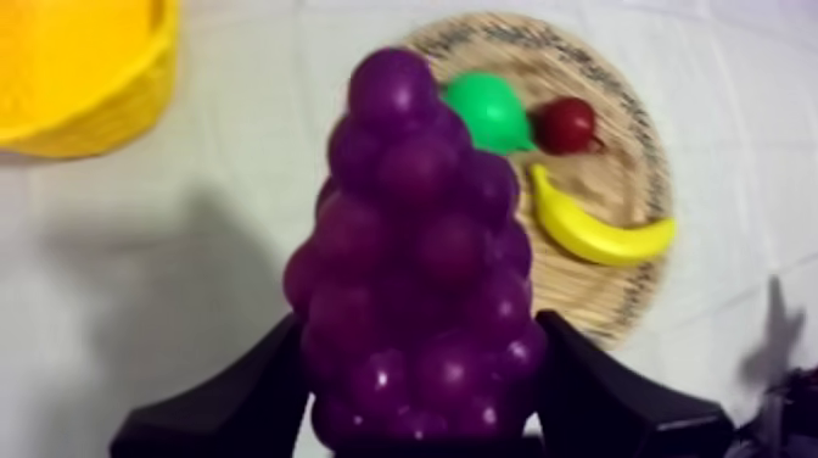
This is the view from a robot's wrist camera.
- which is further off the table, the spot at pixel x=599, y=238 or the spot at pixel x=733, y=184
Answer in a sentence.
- It's the spot at pixel x=599, y=238.
